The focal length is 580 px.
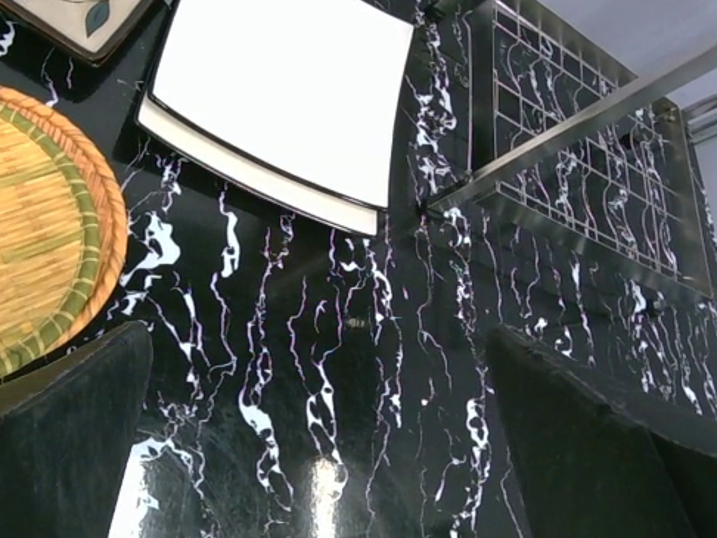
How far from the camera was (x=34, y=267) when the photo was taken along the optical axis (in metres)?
0.33

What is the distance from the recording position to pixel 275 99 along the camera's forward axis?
0.46m

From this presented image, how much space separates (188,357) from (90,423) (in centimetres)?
29.4

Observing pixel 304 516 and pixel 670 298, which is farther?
pixel 670 298

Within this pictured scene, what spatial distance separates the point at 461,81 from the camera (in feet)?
2.16

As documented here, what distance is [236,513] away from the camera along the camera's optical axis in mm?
382

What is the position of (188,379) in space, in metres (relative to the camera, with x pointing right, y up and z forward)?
(-0.116, -0.075, 0.387)

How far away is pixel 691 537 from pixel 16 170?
37.3cm

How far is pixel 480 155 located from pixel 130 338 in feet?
1.53

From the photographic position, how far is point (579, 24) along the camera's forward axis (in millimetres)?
775

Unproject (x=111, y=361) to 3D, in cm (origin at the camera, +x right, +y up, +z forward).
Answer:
(-5.1, -1.9, 11.5)

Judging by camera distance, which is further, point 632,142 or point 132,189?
point 632,142

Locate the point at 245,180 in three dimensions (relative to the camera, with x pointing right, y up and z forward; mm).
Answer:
(-86, 67, 433)

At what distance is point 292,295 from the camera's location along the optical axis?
45.2 cm

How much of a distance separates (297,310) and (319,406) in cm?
7.5

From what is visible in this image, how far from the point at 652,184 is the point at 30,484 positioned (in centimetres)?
91.3

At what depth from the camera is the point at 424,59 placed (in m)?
0.63

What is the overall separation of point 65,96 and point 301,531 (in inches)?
13.67

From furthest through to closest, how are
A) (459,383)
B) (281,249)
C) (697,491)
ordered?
(459,383) → (281,249) → (697,491)

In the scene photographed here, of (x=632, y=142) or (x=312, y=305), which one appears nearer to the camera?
(x=312, y=305)

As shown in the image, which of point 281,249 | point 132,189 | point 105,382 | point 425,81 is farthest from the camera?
point 425,81

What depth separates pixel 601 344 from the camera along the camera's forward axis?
0.67m

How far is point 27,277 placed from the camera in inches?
12.69
